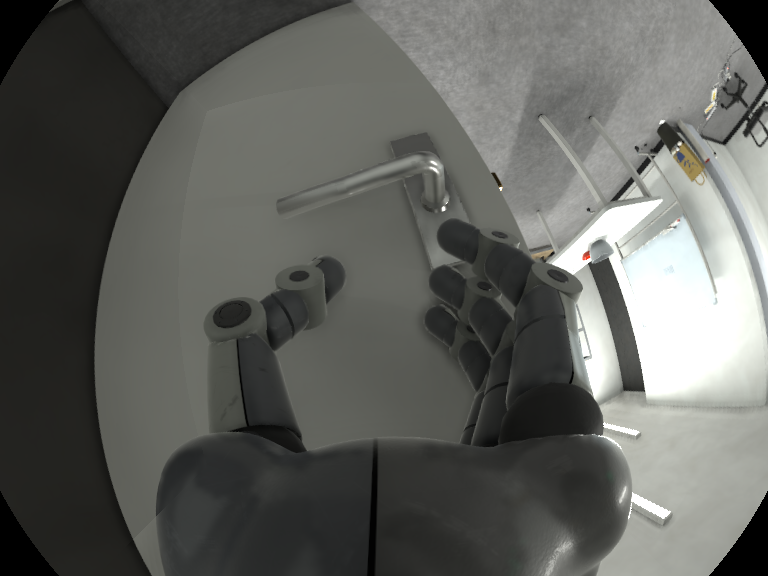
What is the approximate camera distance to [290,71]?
1.211 ft

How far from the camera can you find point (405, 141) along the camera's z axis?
237mm

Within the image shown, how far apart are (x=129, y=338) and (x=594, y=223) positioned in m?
1.71

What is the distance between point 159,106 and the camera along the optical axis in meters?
0.62

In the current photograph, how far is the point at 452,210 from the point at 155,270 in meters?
0.41

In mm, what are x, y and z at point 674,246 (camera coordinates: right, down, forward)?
(2704, -386, 1319)

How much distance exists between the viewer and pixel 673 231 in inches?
50.91

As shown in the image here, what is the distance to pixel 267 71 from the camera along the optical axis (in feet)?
1.32

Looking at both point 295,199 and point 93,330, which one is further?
point 93,330

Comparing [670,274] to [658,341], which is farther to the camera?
[658,341]

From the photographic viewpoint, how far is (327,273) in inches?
5.48

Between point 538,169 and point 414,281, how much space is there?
2.13m

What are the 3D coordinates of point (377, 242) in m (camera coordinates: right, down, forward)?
(-0.005, -0.038, 0.216)

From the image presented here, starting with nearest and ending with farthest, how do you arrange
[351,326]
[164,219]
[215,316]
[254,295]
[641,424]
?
[215,316], [351,326], [254,295], [164,219], [641,424]

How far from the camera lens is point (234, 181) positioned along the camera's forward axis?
0.29 m

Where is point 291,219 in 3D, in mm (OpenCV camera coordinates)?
(-92, -68, 244)

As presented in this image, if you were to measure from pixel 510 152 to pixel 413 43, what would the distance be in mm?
1054

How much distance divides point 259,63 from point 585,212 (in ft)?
11.70

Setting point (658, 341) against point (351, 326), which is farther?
point (658, 341)

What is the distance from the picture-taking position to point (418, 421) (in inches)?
6.71

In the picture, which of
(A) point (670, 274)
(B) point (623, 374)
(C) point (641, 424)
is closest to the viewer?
(A) point (670, 274)

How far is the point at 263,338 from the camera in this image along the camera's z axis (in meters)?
0.10

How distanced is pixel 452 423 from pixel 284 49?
0.82m
